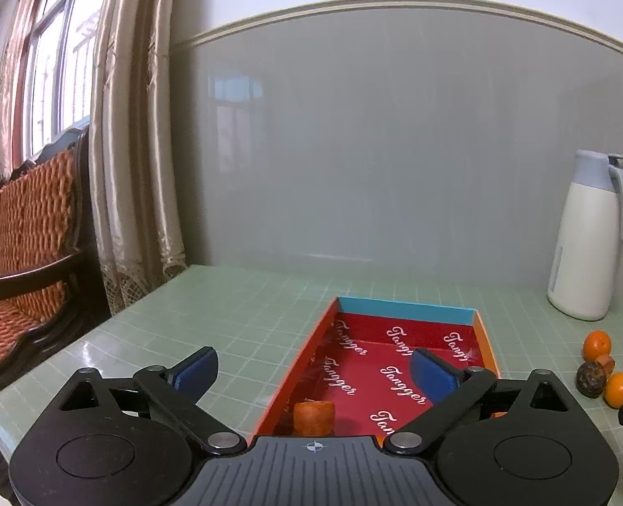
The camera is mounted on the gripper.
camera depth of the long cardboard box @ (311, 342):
265 mm
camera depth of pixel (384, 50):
446 mm
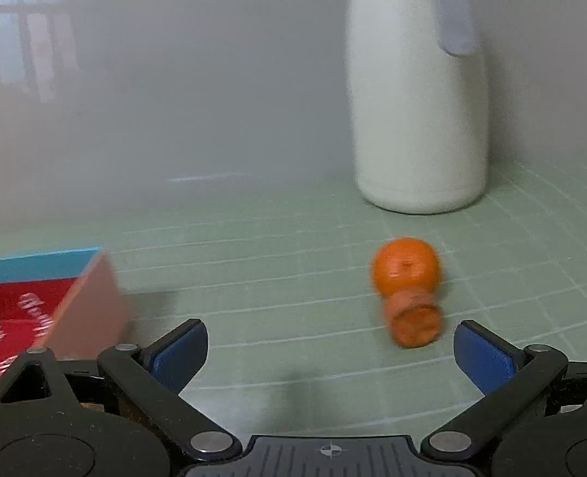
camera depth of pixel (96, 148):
438 mm
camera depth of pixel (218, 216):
395 mm
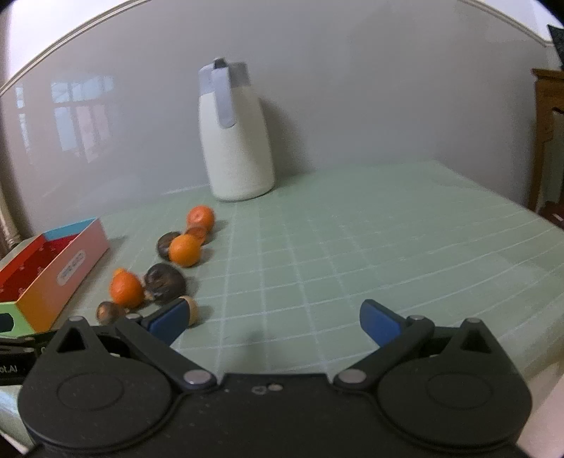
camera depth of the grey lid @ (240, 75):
380 mm
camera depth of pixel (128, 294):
220 mm
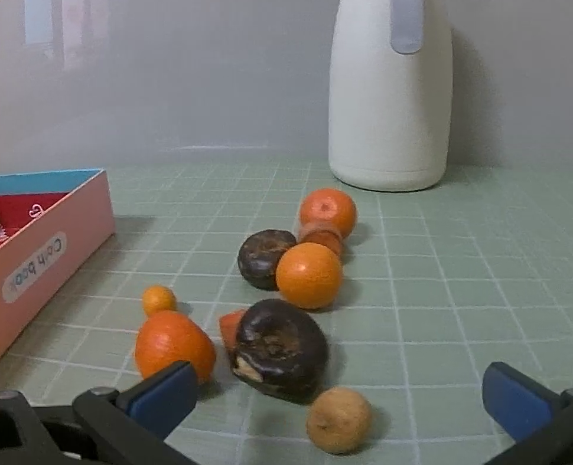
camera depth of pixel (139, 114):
550 mm
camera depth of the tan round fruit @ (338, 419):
149 mm
